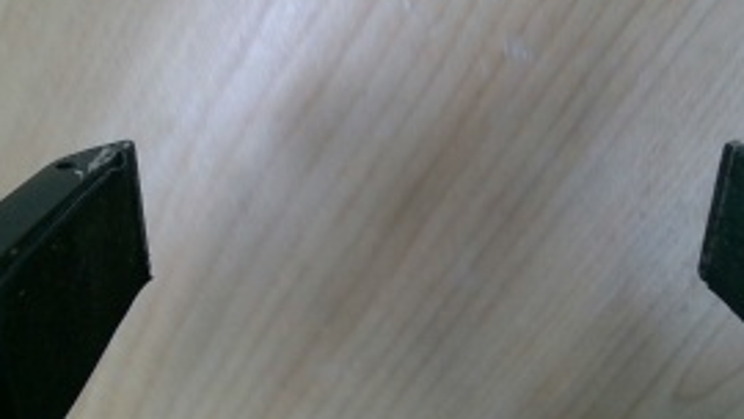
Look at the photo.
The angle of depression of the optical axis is 69 deg.
